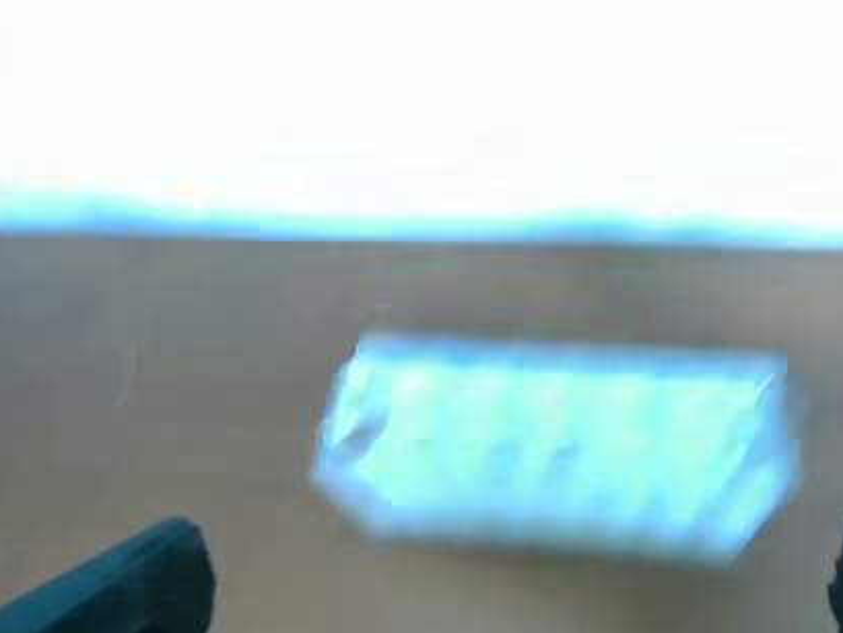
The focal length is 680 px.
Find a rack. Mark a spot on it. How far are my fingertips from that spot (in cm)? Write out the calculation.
Where the fingertips would meet: pixel (527, 555), depth ~ 9.8 cm
Rack: pixel (555, 450), depth ~ 26.0 cm
Forward = object depth - fingertip depth = 26.0 - 9.8 = 16.2 cm
Right of the fingertips ~ 1.2 cm
Down from the fingertips ~ 0.8 cm
Total distance = sqrt(forward**2 + right**2 + down**2) = sqrt(16.2**2 + 1.2**2 + 0.8**2) = 16.3 cm
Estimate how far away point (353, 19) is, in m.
0.32
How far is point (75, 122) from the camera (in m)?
0.40
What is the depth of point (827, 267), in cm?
38.8
